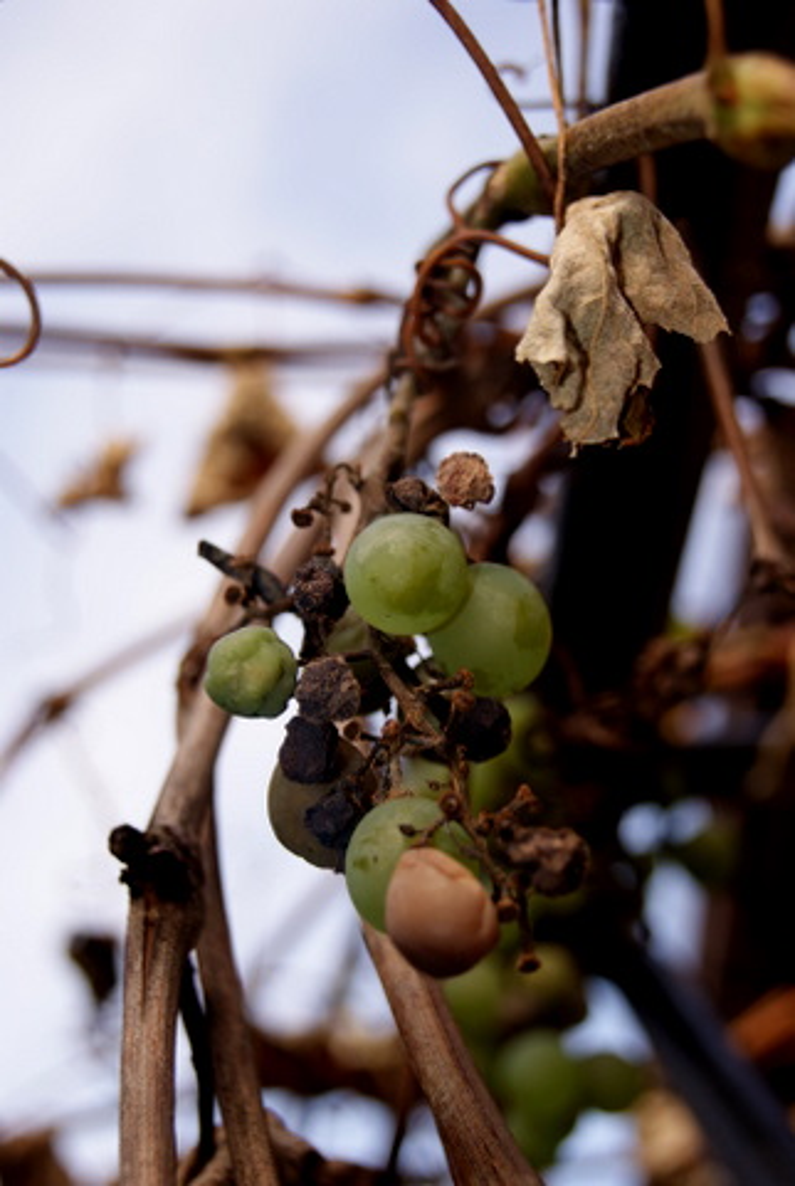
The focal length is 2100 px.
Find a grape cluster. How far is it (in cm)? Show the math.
Pixel: (428, 712)
Endpoints: (388, 495), (443, 974)
Size in the image = √((443 - 388)² + (974 - 495)²) = 482 px
Actual size ≈ 5.5 cm
Distance from the camera = focal length × actual size / size in the image = 2100 × 5.5 / 482 = 24.0 cm
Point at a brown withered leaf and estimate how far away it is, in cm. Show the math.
Pixel: (613, 315)
Endpoints: (578, 445), (640, 196)
Size in the image = √((640 - 578)² + (445 - 196)²) = 257 px
Actual size ≈ 3.0 cm
Distance from the camera = focal length × actual size / size in the image = 2100 × 3.0 / 257 = 24.5 cm
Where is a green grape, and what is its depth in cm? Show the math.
Pixel: (497, 631)
Endpoints: (480, 695), (512, 569)
Size in the image = √((512 - 480)² + (695 - 569)²) = 130 px
Actual size ≈ 1.6 cm
Distance from the camera = focal length × actual size / size in the image = 2100 × 1.6 / 130 = 25.8 cm
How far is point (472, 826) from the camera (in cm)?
22.3
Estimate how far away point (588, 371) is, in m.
0.246
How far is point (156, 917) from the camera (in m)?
0.264
